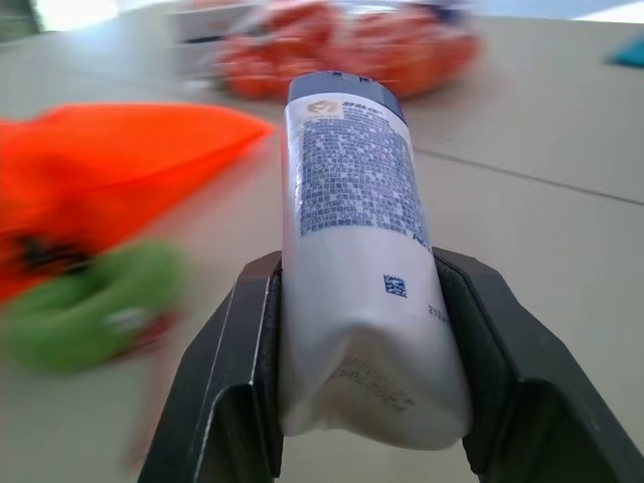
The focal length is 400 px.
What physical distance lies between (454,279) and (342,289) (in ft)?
0.072

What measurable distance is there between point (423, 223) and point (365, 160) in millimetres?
18

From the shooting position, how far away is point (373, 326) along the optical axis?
0.197 ft

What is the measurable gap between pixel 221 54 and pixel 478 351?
0.388 m

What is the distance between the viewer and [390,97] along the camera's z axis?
0.120 metres

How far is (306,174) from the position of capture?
8.6cm

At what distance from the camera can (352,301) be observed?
0.205ft

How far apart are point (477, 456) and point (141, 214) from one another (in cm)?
20.8

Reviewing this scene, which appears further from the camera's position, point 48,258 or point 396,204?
point 48,258

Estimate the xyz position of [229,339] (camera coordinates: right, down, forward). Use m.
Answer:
(-0.014, 0.015, 0.061)

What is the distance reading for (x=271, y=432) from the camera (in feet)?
0.200

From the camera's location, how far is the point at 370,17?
1.147 feet

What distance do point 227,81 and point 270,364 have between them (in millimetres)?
360

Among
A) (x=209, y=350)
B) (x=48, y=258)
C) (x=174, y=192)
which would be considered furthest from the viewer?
(x=174, y=192)

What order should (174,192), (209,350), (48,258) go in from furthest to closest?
(174,192) > (48,258) > (209,350)

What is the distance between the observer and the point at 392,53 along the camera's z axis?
1.006 feet

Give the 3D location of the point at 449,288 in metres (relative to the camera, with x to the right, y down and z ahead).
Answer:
(0.024, 0.009, 0.073)

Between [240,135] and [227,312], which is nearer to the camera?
[227,312]

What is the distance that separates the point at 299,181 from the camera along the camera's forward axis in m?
0.086

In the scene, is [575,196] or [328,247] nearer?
[328,247]

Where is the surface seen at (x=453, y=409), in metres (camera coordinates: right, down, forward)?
(0.021, 0.027, 0.062)

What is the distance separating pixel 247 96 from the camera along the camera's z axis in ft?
1.214

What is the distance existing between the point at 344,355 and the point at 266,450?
0.063 feet
